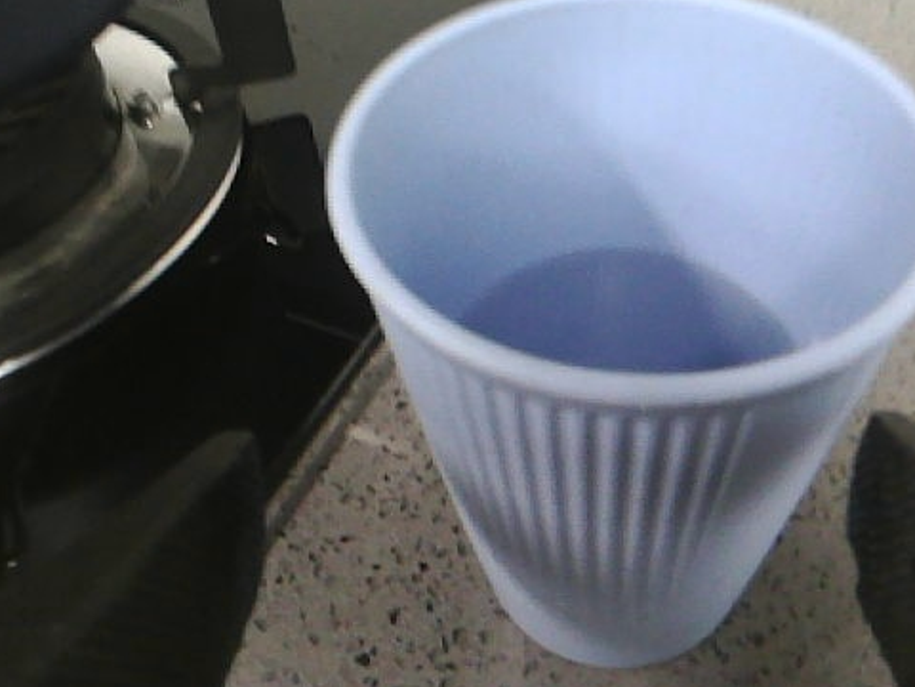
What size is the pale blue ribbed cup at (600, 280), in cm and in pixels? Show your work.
Physical size ≈ 7.9 cm
Edges: (344, 117), (837, 432)
Size in the image = √((837 − 344)² + (432 − 117)²) = 585 px
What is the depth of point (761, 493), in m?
0.124
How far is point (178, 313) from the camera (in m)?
0.238
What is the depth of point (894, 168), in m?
0.133
